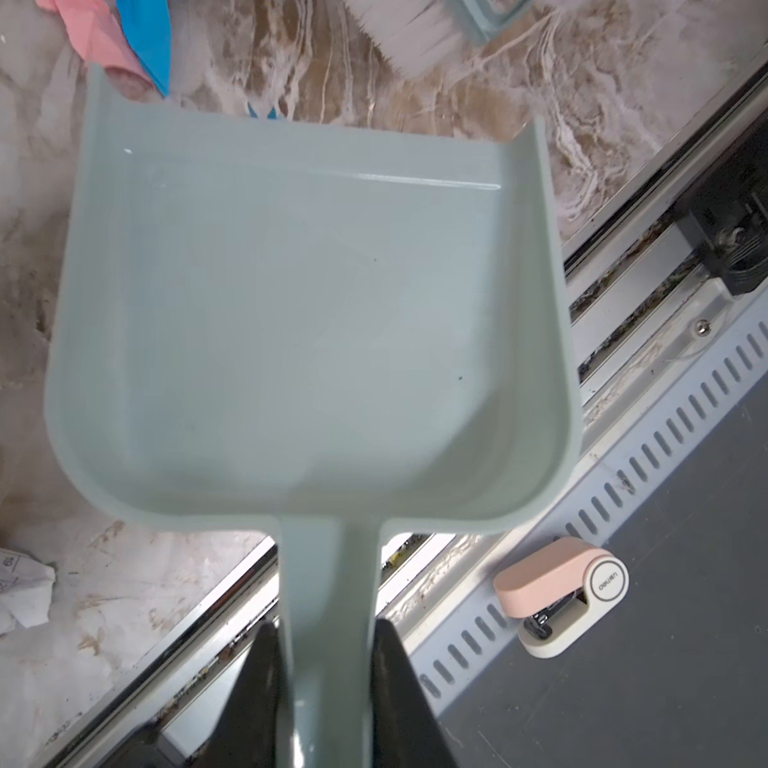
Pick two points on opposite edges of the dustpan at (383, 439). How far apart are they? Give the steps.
Actual size ≈ 11.6 cm
Opposite edges: (45, 397), (572, 464)
Apparent size = √((572 - 45)² + (464 - 397)²) = 531 px
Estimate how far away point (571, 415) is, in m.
0.101
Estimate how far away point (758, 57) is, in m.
0.269
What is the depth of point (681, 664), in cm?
27.4
